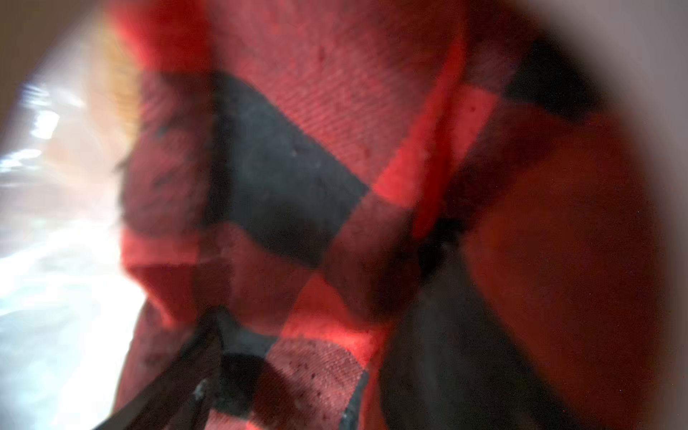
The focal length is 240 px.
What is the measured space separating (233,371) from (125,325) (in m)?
0.059

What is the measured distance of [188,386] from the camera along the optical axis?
0.077m

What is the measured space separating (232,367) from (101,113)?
0.096m

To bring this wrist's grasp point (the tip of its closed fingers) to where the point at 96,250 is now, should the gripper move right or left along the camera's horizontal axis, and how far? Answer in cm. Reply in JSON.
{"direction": "left", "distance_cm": 9.9}

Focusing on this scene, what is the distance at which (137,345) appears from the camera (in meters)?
0.083

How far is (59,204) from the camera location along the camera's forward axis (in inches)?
3.65

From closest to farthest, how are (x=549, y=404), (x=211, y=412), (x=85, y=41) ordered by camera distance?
1. (x=549, y=404)
2. (x=85, y=41)
3. (x=211, y=412)

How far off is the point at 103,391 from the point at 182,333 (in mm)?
86

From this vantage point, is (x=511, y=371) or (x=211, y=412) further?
(x=211, y=412)

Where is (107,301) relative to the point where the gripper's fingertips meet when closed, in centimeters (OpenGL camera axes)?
(-10.2, 1.3, -1.1)

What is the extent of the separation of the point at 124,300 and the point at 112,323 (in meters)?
0.015

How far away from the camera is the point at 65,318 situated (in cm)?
10.9

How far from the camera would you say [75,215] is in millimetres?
94

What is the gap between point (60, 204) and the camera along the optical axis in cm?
9.3

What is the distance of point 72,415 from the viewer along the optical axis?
0.414 feet

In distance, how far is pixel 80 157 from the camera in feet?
0.286

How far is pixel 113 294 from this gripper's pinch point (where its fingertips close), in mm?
100

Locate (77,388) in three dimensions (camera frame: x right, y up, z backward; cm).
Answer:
(-13.0, -8.4, -12.1)

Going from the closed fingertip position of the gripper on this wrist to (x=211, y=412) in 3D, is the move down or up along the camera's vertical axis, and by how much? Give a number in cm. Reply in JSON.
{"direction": "down", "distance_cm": 2.3}

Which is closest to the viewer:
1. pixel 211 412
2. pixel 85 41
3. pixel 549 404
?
pixel 549 404

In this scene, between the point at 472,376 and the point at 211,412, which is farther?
the point at 211,412

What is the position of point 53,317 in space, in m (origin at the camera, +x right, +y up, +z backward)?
(-0.128, -0.045, -0.108)

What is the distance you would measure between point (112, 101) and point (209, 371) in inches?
3.68

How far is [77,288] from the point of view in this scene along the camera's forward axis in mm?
104

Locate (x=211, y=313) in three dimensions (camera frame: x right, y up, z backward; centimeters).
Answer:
(-4.7, -3.6, -9.0)
